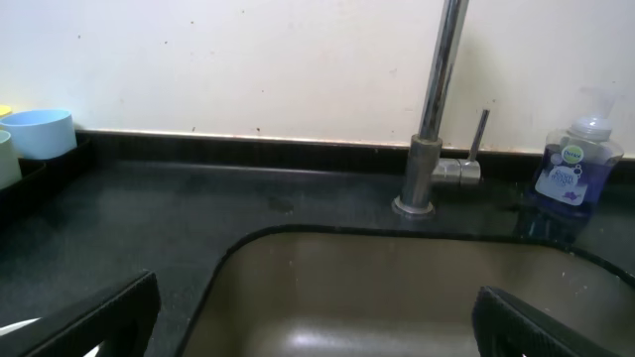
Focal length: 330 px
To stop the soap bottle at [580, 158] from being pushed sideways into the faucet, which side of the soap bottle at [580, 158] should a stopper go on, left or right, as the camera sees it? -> left
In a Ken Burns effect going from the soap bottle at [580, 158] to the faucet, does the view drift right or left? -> left
